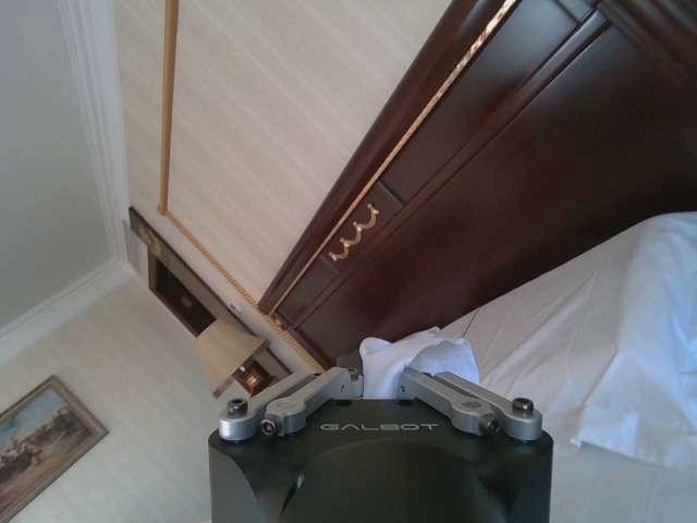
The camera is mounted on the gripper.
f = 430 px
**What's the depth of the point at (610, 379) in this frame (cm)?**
Looks like 52.5cm.

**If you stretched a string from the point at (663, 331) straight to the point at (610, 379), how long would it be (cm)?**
Looks like 8.9cm.

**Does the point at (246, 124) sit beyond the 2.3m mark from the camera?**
No.

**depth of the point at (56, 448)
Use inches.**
The depth is 119.3in.

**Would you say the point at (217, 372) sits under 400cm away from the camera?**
Yes.

